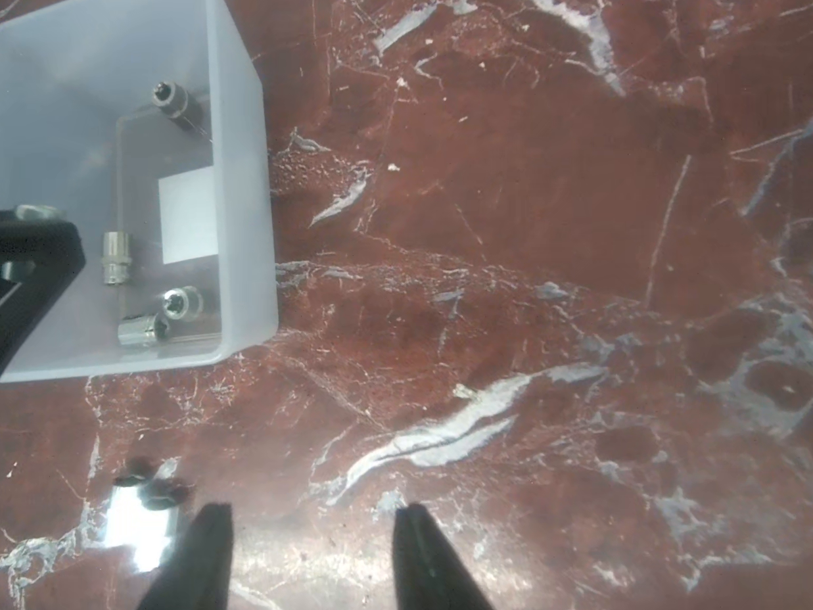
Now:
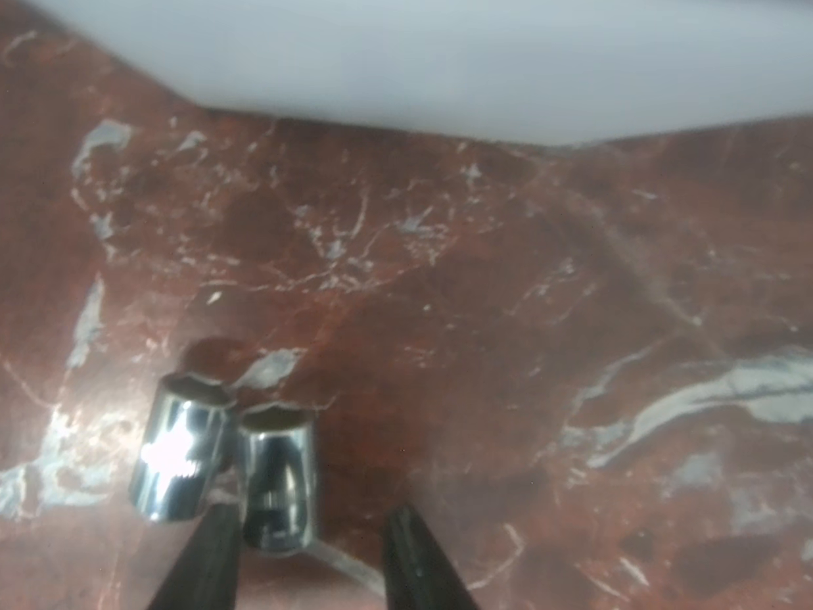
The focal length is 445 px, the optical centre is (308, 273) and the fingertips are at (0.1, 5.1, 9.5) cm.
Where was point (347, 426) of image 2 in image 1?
[204, 494]
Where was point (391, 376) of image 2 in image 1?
[220, 465]
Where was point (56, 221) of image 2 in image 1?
[81, 412]
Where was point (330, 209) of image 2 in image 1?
[182, 387]
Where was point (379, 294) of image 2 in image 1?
[208, 424]
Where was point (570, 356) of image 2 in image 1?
[304, 442]
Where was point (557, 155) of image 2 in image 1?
[277, 341]
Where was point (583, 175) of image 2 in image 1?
[291, 347]
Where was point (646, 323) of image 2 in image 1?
[340, 418]
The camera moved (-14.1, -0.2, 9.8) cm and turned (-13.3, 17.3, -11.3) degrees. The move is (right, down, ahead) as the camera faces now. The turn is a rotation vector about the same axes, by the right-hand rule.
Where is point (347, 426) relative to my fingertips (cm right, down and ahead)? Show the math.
In image 1: (204, 494)
Lens distortion: small
Corrected for the turn = (204, 494) rotated by (13.3, -17.3, 11.3) degrees = (27, 358)
Shift in x = 27 − 347 = -320 px
Pixels from centre = 27 − 308 = -281 px
Depth = (focal length × move right − pixels from centre × move ahead) / shift = (445 × (-14.1) − (-281) × 9.8) / (-320) = (-6274.5 − (-2753.8)) / (-320) = -3520.7 / (-320) = 11.0 cm
Right of the camera ≈ 1.0 cm
Down from the camera ≈ 3.5 cm
Offset = (right, down, depth) − fingertips = (1.0, 3.5, 11.0) − (0.1, 5.1, 9.5) = (0.9, -1.6, 1.5) cm
Between the fingers? no
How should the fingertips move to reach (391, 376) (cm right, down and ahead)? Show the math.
In image 1: (220, 465)
Lens distortion: small
Corrected for the turn = (220, 465) rotated by (13.3, -17.3, 11.3) degrees = (49, 332)
Shift in x = 49 − 391 = -342 px
Pixels from centre = 49 − 308 = -259 px
Depth = (focal length × move right − pixels from centre × move ahead) / shift = (445 × (-14.1) − (-259) × 9.8) / (-342) = (-6274.5 − (-2538.2)) / (-342) = -3736.3 / (-342) = 10.9 cm
Right of the camera = (x − centre x) × depth / focal length = (391 − 308) × 10.9 / 445 = 2.0 cm
Down from the camera = (y − centre y) × depth / focal length = (376 − 273) × 10.9 / 445 = 2.5 cm
Offset = (right, down, depth) − fingertips = (2.0, 2.5, 10.9) − (0.1, 5.1, 9.5) = (1.9, -2.6, 1.4) cm
Between the fingers? no
